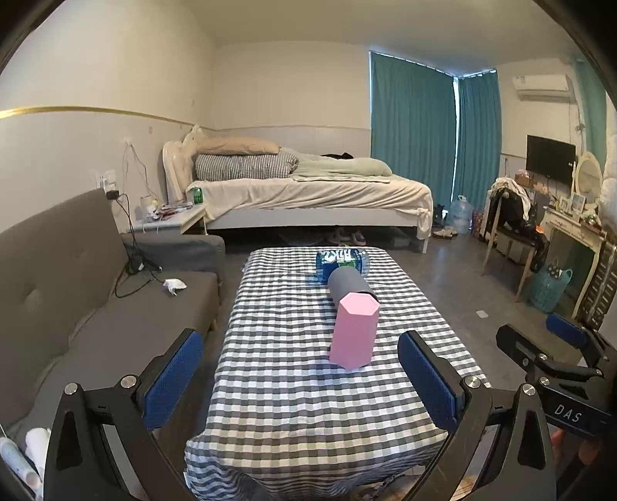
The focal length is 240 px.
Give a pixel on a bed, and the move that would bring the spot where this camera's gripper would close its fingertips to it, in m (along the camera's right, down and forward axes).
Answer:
[309,193], offset (0.068, -0.550, 1.545)

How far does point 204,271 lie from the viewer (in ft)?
3.293

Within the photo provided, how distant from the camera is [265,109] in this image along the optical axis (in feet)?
8.659

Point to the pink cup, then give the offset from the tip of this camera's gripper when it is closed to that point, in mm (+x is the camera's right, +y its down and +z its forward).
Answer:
(354, 332), offset (69, 52, 154)

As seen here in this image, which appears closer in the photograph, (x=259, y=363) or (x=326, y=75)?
(x=259, y=363)

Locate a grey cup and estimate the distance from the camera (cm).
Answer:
(349, 283), 39.4 cm

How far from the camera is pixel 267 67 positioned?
2357mm

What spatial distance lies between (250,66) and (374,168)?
7.331ft

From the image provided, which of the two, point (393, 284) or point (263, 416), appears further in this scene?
point (393, 284)

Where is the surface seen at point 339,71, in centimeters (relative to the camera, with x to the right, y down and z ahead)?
(54.3, -264.9, 244.2)

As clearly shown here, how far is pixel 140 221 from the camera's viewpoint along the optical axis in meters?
1.181

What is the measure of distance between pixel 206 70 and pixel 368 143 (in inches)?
93.63

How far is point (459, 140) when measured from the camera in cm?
282.3

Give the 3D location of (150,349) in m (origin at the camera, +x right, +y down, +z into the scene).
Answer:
(-0.434, 0.248, 0.560)

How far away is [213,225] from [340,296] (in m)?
1.550

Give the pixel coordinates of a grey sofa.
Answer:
[77,293]

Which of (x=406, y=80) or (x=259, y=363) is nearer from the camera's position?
(x=259, y=363)

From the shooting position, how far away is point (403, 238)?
2.071 meters

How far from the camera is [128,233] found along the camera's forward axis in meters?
0.950

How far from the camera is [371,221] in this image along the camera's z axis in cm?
177.4

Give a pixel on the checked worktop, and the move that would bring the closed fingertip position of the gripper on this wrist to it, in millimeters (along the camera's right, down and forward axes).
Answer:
(309,393), offset (12, 130, 140)

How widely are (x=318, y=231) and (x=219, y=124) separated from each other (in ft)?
6.872
